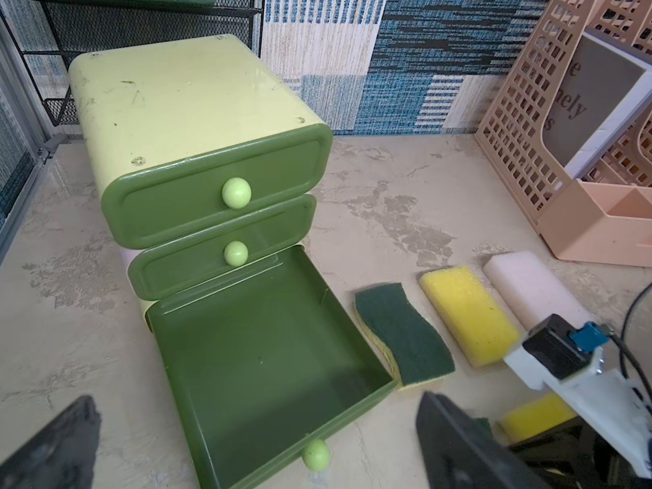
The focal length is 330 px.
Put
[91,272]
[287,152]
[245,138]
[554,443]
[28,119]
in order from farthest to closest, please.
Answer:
[28,119] > [91,272] > [554,443] > [287,152] > [245,138]

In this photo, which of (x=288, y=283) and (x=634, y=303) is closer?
(x=288, y=283)

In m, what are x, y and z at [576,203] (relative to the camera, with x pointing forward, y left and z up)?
(0.548, -0.352, 0.058)

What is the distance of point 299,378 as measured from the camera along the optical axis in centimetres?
36.7

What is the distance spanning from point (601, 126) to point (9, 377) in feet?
2.68

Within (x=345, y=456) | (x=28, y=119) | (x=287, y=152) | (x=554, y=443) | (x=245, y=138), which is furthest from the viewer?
(x=28, y=119)

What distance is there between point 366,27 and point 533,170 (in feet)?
1.19

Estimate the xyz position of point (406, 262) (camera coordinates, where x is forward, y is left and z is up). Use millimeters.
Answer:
(507, -110, -23)

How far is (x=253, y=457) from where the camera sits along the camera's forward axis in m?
0.31

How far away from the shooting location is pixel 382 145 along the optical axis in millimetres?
690

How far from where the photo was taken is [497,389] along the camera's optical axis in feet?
1.37

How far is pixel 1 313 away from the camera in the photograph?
33.2 cm

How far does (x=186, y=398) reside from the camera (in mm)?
321

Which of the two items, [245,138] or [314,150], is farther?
[314,150]

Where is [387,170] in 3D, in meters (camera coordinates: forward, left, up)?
(0.638, -0.107, 0.131)

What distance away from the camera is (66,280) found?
0.38 m

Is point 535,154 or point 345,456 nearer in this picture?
point 345,456

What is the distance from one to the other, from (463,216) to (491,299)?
169 mm

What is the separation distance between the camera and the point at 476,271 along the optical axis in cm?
52.4

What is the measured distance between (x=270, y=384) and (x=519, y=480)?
310 millimetres

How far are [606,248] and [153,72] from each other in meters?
0.64

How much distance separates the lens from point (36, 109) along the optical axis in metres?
0.50

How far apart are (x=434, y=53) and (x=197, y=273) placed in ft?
1.93
